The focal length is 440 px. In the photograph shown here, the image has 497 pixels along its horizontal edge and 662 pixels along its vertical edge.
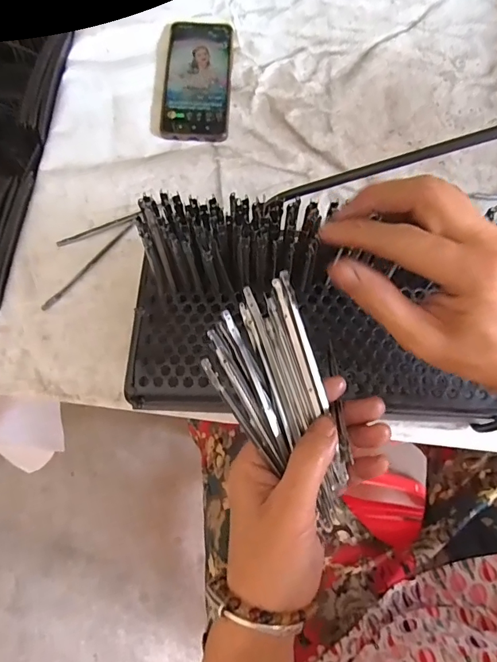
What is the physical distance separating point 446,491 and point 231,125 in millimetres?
470

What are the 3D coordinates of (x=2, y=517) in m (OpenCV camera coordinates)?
(-0.508, 0.385, 0.909)

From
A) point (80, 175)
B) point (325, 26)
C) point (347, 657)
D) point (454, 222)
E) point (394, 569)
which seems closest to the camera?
point (454, 222)

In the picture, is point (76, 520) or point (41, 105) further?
point (76, 520)

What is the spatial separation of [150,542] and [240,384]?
83.1 centimetres

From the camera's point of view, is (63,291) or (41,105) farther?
(41,105)

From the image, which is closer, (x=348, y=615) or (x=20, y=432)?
(x=348, y=615)

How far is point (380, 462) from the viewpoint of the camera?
26.2cm

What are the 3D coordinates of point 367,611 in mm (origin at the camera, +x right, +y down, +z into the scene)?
(109, 258, 406)

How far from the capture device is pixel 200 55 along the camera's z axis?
0.527m

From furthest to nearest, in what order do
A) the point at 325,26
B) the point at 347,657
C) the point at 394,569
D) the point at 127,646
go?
1. the point at 127,646
2. the point at 325,26
3. the point at 394,569
4. the point at 347,657

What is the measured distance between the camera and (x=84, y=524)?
36.16 inches

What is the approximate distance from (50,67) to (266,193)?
0.977 feet

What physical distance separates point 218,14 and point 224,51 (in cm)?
7.2

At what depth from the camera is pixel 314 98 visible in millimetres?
512

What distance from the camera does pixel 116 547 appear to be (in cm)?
92.2

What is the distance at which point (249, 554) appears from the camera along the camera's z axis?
242mm

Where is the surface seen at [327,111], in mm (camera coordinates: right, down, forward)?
(91, -253, 508)

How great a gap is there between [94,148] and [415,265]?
410 mm

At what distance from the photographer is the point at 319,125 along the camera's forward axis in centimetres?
49.7

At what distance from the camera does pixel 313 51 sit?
21.39 inches

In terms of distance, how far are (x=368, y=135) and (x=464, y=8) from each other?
0.851 feet

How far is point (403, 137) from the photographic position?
50.9 cm
